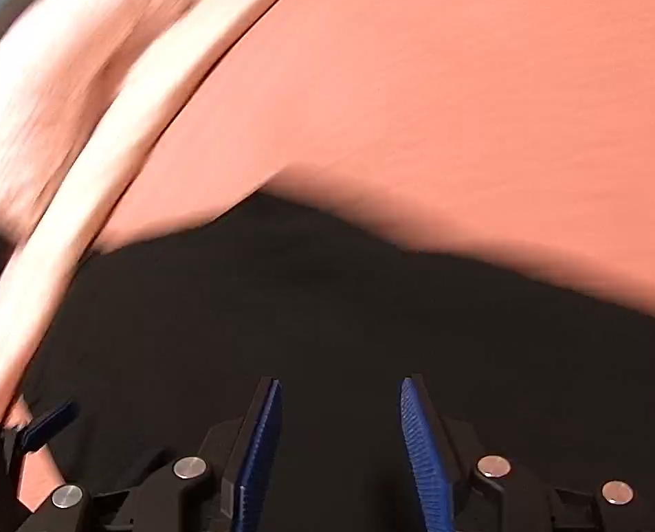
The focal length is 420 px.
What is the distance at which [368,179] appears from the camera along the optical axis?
1.085 feet

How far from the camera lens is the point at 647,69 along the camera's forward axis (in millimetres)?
255

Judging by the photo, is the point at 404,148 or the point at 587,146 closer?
the point at 587,146

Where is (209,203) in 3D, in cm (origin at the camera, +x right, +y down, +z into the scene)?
(-12.5, -6.7, 42.4)

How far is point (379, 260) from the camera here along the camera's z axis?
270 mm

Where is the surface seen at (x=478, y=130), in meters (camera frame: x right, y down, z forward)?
(0.120, -0.110, 0.306)

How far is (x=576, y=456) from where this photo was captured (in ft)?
0.501

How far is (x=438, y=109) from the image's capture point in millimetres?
338

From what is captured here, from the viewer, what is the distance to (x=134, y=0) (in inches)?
35.16

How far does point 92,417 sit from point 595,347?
1.182 ft

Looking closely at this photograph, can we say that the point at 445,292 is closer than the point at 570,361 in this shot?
No

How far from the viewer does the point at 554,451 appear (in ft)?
0.524

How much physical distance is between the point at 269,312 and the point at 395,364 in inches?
3.88

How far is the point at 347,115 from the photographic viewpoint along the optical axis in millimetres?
390

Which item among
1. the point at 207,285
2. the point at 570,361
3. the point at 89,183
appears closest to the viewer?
the point at 570,361

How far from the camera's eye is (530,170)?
267 millimetres

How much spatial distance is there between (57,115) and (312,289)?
2.914ft

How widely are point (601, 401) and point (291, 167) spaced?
32.3cm

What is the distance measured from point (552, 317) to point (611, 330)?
0.112ft

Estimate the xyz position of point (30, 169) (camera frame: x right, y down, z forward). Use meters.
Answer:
(-0.664, -0.221, 0.736)

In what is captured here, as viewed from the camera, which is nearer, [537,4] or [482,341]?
[482,341]

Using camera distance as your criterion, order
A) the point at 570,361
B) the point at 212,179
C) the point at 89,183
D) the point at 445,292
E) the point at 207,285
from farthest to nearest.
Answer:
the point at 89,183 → the point at 212,179 → the point at 207,285 → the point at 445,292 → the point at 570,361

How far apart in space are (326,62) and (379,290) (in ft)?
1.115
